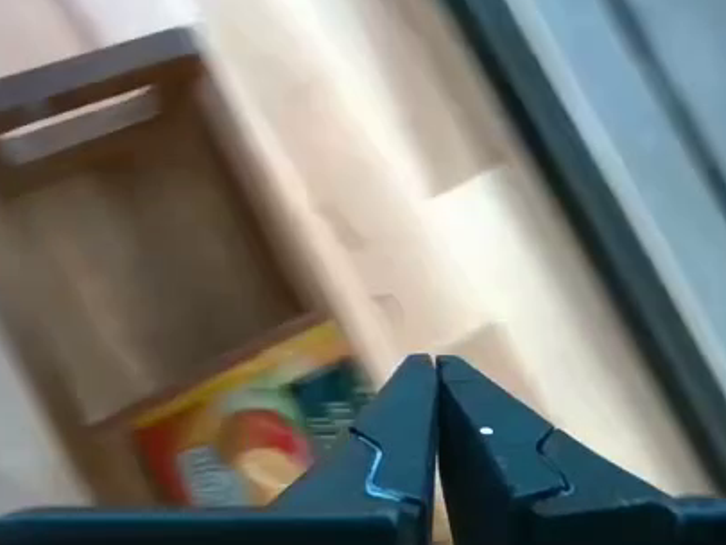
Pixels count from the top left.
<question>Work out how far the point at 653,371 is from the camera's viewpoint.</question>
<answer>The point at 653,371 sits 256 mm from the camera.</answer>
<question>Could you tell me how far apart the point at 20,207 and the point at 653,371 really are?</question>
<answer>The Euclidean distance from the point at 20,207 to the point at 653,371 measures 257 mm.</answer>
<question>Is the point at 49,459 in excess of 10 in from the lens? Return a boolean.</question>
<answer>false</answer>
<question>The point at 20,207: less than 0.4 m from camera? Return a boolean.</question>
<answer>true</answer>
